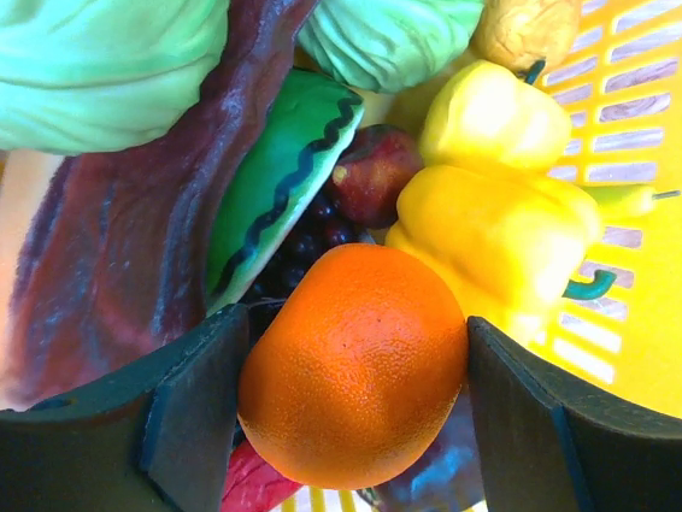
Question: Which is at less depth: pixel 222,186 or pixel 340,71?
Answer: pixel 222,186

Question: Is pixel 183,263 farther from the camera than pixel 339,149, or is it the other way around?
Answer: pixel 339,149

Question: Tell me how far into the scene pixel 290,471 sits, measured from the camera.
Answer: 0.122 metres

